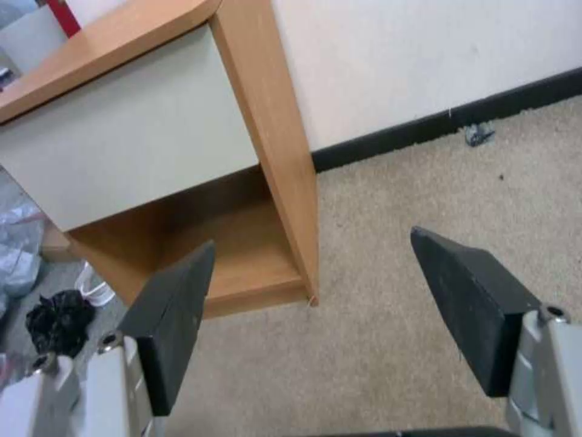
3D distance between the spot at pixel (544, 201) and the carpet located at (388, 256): 0.304 m
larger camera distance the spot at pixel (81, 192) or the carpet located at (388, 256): the carpet located at (388, 256)
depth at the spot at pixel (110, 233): 0.609 m
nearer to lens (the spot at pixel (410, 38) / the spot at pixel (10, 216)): the spot at pixel (410, 38)
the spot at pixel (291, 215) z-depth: 0.527 m
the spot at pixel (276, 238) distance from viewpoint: 0.664 m
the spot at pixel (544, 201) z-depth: 0.563 m
